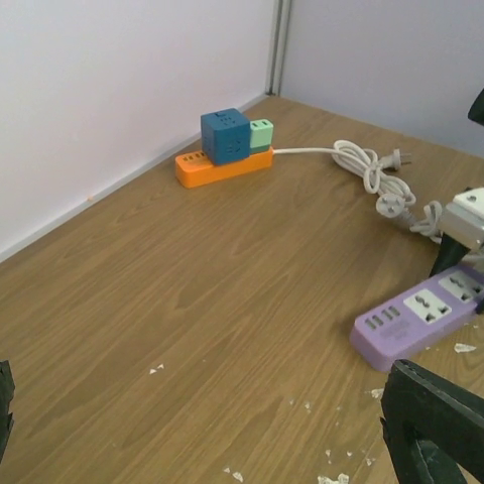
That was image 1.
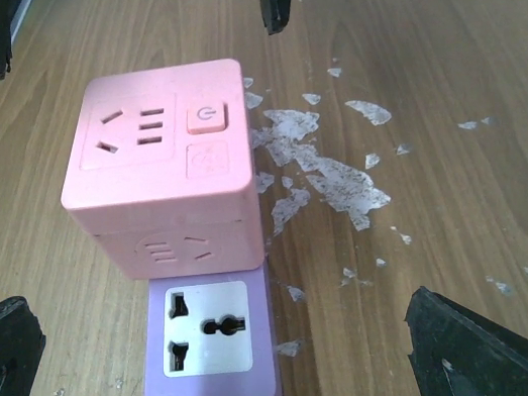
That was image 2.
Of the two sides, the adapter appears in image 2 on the left.
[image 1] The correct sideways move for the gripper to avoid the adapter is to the left.
